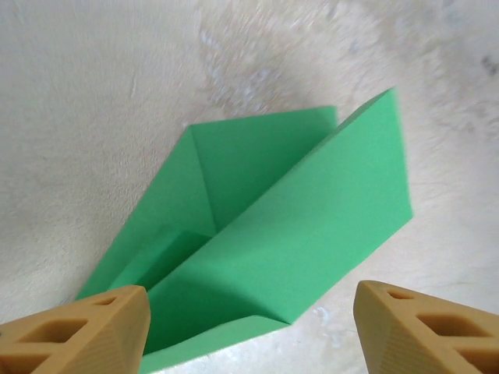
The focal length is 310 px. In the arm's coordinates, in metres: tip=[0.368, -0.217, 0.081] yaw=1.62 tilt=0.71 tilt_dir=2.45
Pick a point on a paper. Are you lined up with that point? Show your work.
Paper: pixel (263, 206)
Spot straight below the gripper: (200, 269)
Offset right in the image ≈ 0.026 m
Offset up in the image ≈ 0.027 m
Image right, in the arm's axes = (cos(yaw), sin(yaw)) = (cos(1.62), sin(1.62)) = (-0.049, 0.999)
Image up, in the arm's axes = (-sin(yaw), cos(yaw)) = (-0.999, -0.049)
Move = offset right × image right + offset up × image up = 0.026 × (-0.049, 0.999) + 0.027 × (-0.999, -0.049) = (-0.028, 0.025) m
New position = tip + move = (0.368, -0.217) + (-0.028, 0.025) = (0.340, -0.192) m
Length of the move = √((-0.028)² + 0.025²) = 0.038 m
Lined up (within 0.02 m)? 0.038 ≥ 0.02, so no
